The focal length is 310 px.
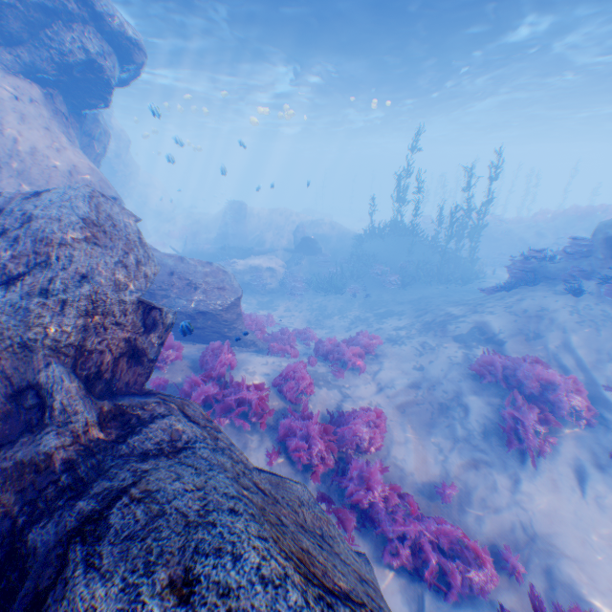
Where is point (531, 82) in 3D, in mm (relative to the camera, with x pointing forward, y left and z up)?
(22500, -16559, 16418)

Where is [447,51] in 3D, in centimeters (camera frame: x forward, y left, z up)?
(1758, -810, 1464)

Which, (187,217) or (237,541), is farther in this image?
(187,217)

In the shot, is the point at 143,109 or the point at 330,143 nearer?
the point at 143,109

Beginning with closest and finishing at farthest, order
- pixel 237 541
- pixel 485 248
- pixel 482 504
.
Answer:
pixel 237 541
pixel 482 504
pixel 485 248

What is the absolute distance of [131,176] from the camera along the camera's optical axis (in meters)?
27.1

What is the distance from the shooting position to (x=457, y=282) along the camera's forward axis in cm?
1809

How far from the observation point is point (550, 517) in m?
5.89

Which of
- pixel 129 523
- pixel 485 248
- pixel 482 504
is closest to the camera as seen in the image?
pixel 129 523

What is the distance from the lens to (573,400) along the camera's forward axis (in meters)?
7.27

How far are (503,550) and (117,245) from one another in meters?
8.37

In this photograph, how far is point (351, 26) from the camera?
15.1 metres

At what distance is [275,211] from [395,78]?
13467mm

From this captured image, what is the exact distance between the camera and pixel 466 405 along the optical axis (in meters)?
8.03

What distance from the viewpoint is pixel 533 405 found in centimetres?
736

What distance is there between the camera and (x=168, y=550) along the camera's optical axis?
75.9 inches

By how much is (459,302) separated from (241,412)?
36.6ft

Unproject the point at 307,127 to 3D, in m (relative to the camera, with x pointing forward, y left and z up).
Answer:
(43.31, -0.20, 25.24)

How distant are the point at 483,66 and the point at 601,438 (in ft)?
75.1

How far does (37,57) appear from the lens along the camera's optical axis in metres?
8.84

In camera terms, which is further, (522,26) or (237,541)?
(522,26)

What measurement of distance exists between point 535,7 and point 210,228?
84.8 feet

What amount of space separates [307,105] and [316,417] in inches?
1306
